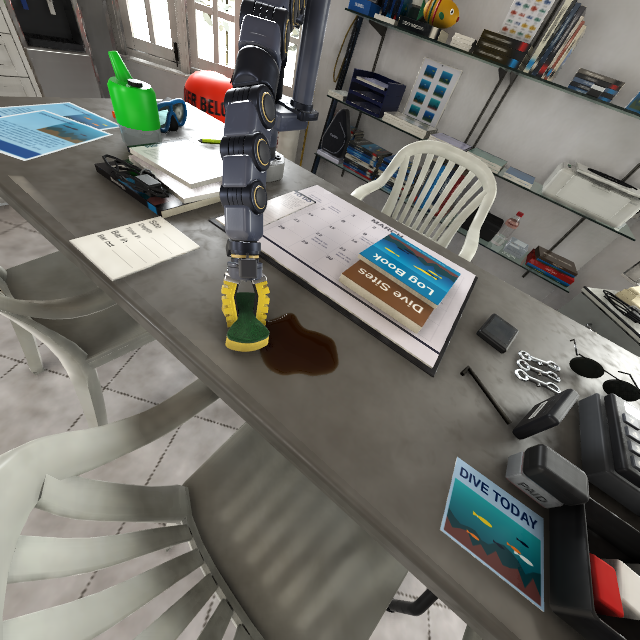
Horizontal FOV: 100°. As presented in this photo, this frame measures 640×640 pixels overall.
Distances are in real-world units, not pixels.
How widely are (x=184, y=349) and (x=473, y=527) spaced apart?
1.455ft

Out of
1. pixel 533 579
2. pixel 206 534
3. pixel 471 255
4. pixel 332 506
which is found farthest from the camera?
pixel 471 255

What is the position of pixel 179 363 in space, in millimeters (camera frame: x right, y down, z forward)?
(-599, 185, 1146)

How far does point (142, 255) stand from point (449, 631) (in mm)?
1315

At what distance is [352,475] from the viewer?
335mm

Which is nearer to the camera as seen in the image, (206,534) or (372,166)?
(206,534)

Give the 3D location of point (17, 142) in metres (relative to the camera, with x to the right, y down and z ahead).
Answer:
(-0.696, -0.409, 0.619)

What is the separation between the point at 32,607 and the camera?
65.5 centimetres

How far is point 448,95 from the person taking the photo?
1.615 m

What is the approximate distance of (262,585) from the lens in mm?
476

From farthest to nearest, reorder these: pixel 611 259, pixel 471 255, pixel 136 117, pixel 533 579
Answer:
pixel 611 259
pixel 471 255
pixel 136 117
pixel 533 579

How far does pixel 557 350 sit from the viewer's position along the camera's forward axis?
0.616 m

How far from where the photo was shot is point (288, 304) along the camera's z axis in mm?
499

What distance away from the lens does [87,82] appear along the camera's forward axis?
157.7 centimetres

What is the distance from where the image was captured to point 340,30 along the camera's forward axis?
1726 millimetres

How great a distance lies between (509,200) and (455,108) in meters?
0.653

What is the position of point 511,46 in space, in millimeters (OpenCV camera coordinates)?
(871, -1244, 1222)

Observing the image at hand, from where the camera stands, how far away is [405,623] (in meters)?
0.799

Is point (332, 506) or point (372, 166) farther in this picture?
point (372, 166)

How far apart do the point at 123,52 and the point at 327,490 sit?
2.790 m

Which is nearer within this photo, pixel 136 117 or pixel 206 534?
pixel 206 534

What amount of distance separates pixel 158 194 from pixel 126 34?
85.95 inches

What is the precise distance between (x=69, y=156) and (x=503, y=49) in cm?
178.2
